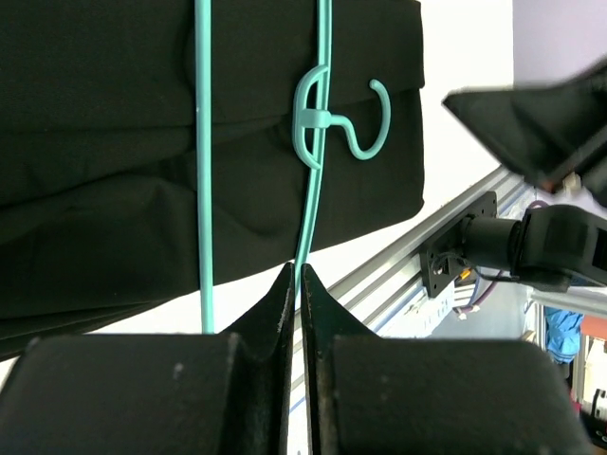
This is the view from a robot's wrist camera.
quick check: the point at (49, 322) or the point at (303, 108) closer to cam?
the point at (49, 322)

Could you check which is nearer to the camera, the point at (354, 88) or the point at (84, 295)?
the point at (84, 295)

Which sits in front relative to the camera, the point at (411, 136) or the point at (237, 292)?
the point at (237, 292)

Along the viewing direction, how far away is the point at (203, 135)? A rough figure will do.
179 mm

